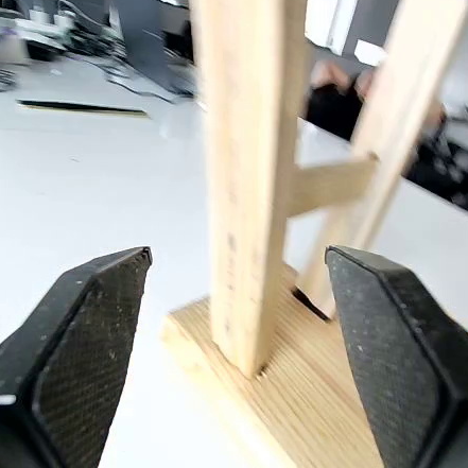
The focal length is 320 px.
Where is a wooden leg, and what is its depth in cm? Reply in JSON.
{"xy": [422, 38], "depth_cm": 16.3}
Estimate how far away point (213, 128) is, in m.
0.13
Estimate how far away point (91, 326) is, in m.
0.07
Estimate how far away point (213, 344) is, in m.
0.20
